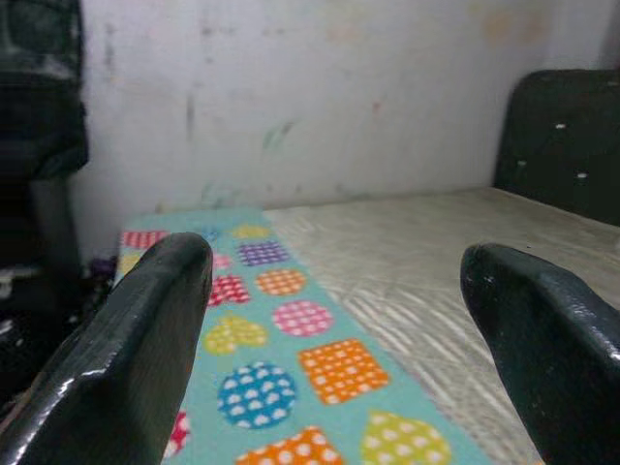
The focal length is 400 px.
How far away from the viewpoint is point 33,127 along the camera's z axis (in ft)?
2.69

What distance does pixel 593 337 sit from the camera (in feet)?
0.20

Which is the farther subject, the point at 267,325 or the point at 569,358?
the point at 267,325

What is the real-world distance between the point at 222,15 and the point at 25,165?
72.5 centimetres

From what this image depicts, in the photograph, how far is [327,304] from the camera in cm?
85.4

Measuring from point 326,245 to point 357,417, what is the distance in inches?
24.43

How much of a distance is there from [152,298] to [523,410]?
73mm

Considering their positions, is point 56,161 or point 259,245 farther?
point 259,245

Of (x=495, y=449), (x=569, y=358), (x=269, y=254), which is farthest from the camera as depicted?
(x=269, y=254)

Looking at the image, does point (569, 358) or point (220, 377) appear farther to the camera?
point (220, 377)

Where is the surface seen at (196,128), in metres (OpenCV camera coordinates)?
(-0.382, -0.336, 1.278)

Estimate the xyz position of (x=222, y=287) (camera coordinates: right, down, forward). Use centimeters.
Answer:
(-20.7, 12.5, 89.3)

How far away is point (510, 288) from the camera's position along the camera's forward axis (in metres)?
0.08

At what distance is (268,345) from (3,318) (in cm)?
67.1

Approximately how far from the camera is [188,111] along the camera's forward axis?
1.25 m

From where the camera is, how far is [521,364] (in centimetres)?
7.7

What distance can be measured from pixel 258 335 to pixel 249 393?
146 millimetres

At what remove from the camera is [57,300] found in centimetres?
95.4

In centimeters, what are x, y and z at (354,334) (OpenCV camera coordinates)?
(7.6, 19.7, 75.9)

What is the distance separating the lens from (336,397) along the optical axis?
1.995 feet

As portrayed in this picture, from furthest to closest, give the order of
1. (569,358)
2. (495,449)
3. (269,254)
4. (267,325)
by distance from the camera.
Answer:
1. (269,254)
2. (267,325)
3. (495,449)
4. (569,358)

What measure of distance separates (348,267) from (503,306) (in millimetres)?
944

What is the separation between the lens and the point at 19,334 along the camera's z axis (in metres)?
0.94
